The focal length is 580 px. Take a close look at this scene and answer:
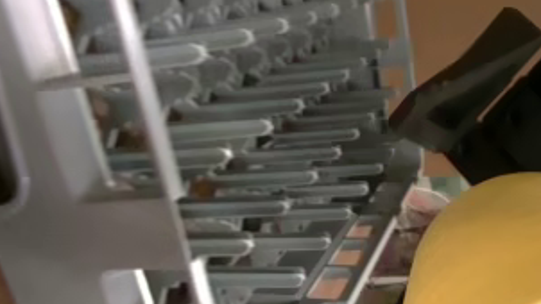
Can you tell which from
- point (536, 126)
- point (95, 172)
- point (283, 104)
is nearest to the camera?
point (536, 126)

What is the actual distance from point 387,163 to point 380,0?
0.191 m

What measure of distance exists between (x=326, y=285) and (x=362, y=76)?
0.309 m

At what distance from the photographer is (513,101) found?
0.216m

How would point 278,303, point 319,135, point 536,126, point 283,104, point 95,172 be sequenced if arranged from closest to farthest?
point 536,126
point 95,172
point 283,104
point 278,303
point 319,135

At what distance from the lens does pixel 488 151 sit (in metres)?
0.222

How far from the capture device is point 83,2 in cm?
33.3

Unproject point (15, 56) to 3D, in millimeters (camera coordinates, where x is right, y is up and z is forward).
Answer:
(-97, 37, 254)

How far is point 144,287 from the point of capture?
290 millimetres

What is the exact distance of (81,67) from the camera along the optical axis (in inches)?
10.22

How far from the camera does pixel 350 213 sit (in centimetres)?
47.7

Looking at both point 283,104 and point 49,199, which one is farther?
point 283,104

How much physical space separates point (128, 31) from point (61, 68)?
1.63 inches

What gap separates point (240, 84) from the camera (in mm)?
488

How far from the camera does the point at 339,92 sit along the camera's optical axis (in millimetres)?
659

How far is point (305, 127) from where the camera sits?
0.565m

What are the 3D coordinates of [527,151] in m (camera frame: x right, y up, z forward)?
(0.098, 0.001, 0.210)

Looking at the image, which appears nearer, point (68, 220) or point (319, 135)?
point (68, 220)

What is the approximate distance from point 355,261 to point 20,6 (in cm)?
34.0

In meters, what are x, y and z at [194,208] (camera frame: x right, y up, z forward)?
(-0.048, -0.038, 0.399)

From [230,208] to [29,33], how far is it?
174mm

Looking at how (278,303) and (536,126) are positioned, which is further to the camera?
(278,303)

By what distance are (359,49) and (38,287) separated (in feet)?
1.470
